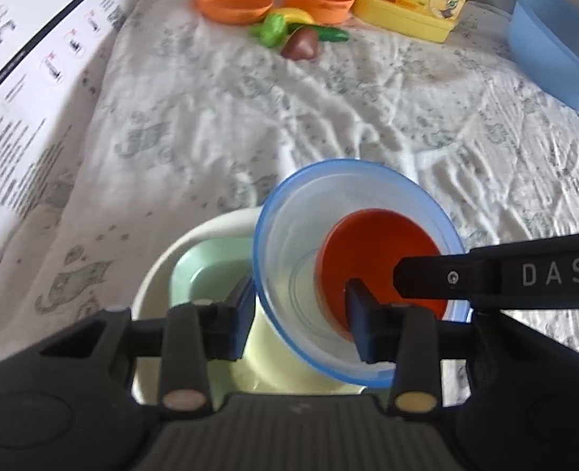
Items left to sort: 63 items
Question: When you look at this photo, can you tell me which of the two, the blue basin at pixel (567, 57) or the smaller orange-red bowl at pixel (375, 243), is positioned farther away from the camera that took it?
Answer: The blue basin is further away.

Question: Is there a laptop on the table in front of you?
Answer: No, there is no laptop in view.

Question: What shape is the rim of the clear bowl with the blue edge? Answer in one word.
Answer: Round

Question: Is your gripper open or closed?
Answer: It is open.

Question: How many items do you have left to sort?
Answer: There are 63 items left to sort.

